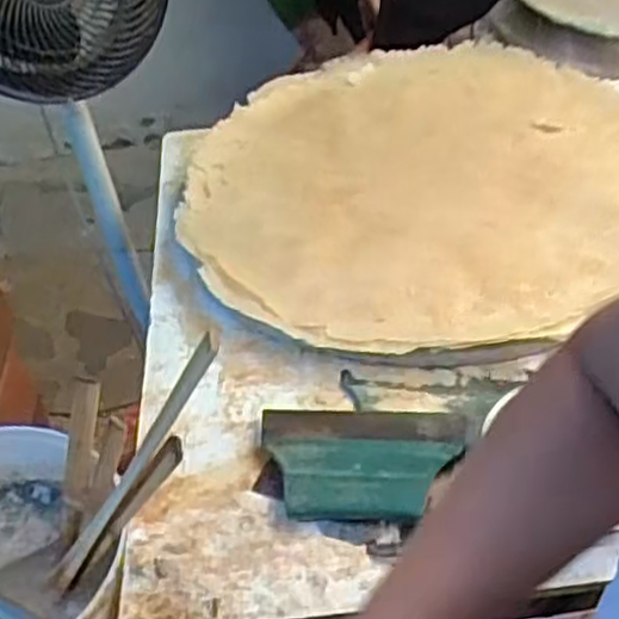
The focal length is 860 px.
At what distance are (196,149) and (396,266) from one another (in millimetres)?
352

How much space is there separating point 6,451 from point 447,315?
1.579 feet

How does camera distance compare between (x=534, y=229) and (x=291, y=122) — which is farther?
(x=291, y=122)

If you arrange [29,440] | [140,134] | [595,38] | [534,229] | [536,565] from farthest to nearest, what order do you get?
[140,134] > [595,38] > [534,229] > [29,440] > [536,565]

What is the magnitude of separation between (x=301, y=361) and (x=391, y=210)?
0.796 feet

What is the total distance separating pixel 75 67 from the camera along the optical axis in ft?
3.393

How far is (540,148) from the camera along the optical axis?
109.4 cm

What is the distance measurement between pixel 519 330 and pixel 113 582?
1.511ft

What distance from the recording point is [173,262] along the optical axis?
3.556ft

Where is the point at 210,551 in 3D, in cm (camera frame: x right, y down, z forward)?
(-8.7, 21.4, 75.1)

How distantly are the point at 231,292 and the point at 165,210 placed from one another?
23.0 cm

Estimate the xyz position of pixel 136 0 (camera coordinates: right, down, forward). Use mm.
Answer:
(-206, -369, 1050)

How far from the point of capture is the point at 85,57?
103.5 centimetres

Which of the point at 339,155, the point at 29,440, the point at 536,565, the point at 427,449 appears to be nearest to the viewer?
the point at 536,565

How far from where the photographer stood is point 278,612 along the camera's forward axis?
2.294ft

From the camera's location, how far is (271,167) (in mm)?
1123

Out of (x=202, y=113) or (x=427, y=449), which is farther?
(x=202, y=113)

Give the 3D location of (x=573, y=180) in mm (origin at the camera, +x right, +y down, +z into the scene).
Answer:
(323, -158, 1046)

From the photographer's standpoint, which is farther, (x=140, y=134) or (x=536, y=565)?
(x=140, y=134)

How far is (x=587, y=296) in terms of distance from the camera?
910 millimetres

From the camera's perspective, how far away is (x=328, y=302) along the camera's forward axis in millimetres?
935

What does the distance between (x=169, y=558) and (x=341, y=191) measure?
1.736ft

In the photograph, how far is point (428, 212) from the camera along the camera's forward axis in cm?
103.7
